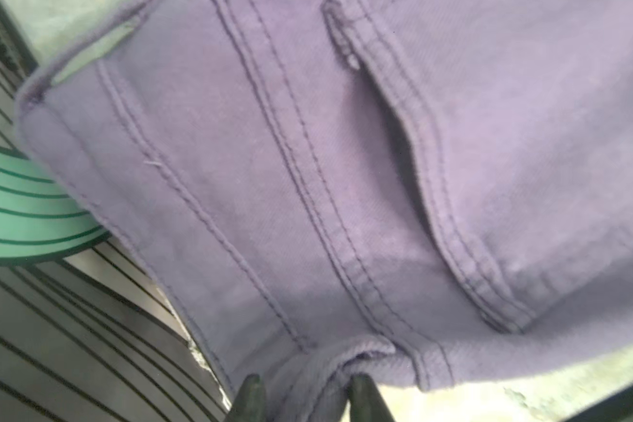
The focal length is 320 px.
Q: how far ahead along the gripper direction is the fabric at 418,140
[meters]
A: 0.038 meters
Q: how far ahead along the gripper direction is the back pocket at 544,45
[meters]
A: 0.053 meters
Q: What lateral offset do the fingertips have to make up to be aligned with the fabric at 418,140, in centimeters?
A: Right by 3.6 centimeters
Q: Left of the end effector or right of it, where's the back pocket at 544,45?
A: Right
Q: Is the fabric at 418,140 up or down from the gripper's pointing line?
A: Up
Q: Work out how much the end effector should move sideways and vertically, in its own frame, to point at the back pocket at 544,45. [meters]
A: Right by 0.078 meters and up by 0.082 meters
